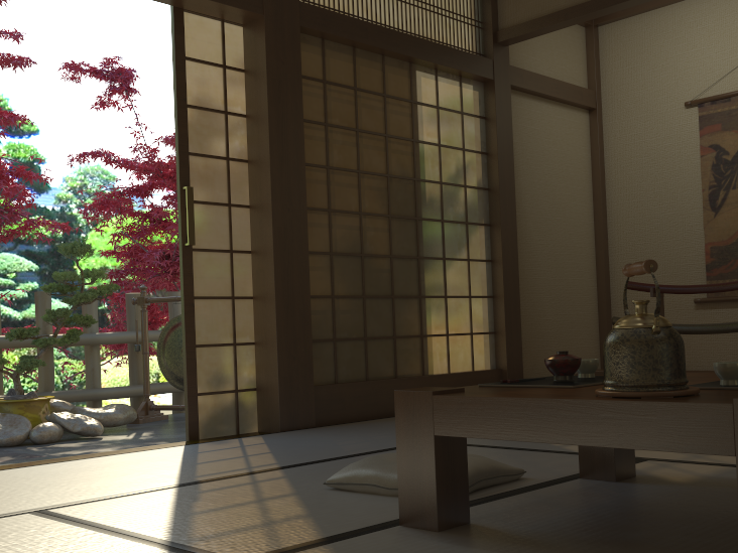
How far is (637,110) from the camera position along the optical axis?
710cm

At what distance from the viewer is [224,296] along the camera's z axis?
4.72 m

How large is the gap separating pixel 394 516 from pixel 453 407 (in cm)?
43

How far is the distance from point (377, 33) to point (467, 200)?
1.31 m

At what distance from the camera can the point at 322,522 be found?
2.36 metres

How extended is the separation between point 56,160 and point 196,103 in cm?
647

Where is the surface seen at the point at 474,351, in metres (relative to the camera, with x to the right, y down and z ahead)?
(0.71, 0.51, 6.06)

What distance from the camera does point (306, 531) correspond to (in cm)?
226

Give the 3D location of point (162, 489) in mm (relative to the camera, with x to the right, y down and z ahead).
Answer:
(-699, 721, 2980)

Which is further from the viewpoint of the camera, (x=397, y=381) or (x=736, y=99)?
(x=736, y=99)

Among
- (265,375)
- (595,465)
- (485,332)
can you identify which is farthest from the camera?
(485,332)

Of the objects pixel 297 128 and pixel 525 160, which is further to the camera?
pixel 525 160

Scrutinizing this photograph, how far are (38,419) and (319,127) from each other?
2.69 m

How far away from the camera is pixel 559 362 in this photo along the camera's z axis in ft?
8.00

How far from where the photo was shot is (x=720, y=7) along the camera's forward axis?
6667 mm

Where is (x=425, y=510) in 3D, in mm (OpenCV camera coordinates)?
(143, 587, 2228)

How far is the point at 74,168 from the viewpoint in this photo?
1063 cm

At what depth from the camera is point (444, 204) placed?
594 centimetres

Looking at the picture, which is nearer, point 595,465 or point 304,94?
point 595,465

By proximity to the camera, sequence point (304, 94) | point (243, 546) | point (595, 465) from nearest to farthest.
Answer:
point (243, 546), point (595, 465), point (304, 94)

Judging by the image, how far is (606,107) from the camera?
23.9ft

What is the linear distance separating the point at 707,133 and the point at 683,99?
1.13 ft

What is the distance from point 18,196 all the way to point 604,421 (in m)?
6.26
